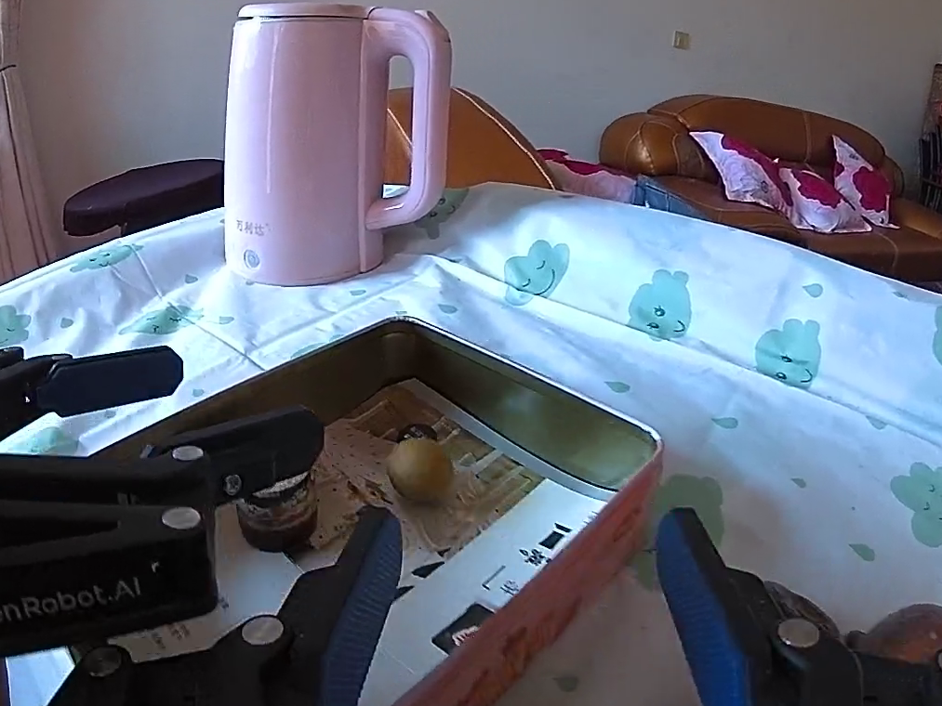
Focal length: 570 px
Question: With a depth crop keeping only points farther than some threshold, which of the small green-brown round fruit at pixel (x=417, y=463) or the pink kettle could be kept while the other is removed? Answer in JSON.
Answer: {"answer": "the pink kettle"}

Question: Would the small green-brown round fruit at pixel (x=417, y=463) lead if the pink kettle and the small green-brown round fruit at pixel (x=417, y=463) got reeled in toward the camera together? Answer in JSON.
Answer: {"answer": "yes"}

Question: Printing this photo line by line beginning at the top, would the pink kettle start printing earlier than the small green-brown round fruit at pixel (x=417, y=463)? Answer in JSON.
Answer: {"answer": "yes"}

